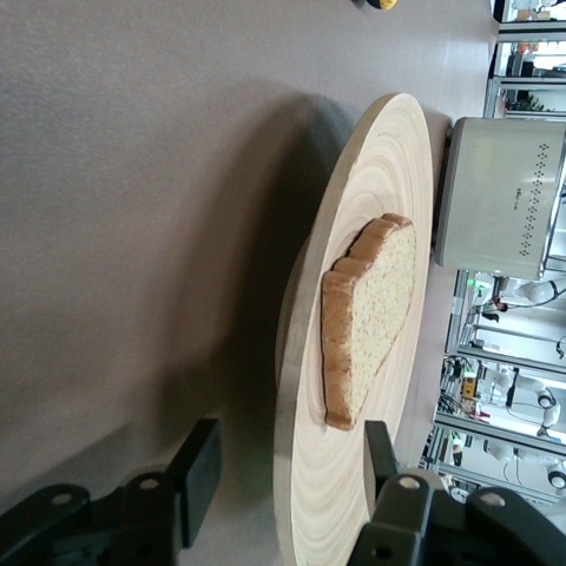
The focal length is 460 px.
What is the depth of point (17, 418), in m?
0.114
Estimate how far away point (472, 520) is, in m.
0.105
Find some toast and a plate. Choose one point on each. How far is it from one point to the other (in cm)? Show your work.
Toast: pixel (369, 316), depth ≈ 29.9 cm
Plate: pixel (328, 497), depth ≈ 29.7 cm
Difference in the image plane ≈ 12.1 cm
Depth difference = 29.9 − 29.7 = 0.2 cm
Total distance = √(difference in the image plane² + depth difference²) = √(12.1² + 0.2²) = 12.1 cm
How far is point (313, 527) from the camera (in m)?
0.259
